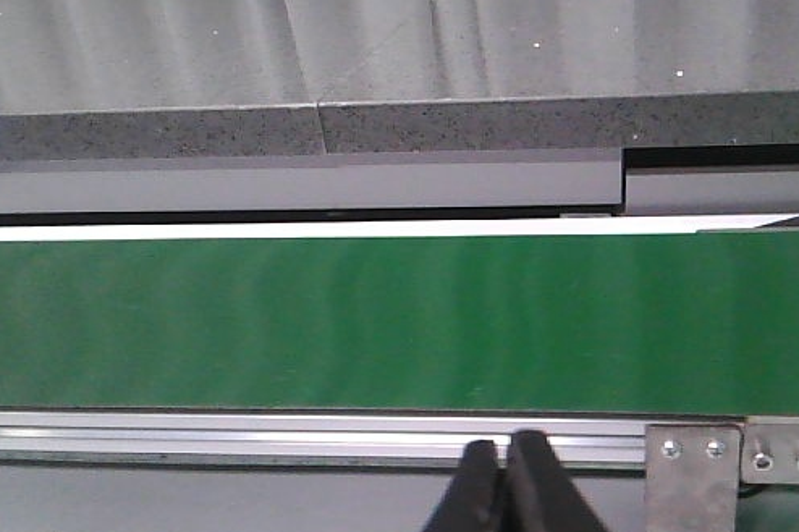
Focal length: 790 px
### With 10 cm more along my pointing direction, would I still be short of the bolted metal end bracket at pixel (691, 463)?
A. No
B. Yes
B. Yes

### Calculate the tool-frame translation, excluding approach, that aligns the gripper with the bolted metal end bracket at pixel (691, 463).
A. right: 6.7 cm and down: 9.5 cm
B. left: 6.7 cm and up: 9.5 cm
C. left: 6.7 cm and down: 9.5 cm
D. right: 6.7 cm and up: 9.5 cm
A. right: 6.7 cm and down: 9.5 cm

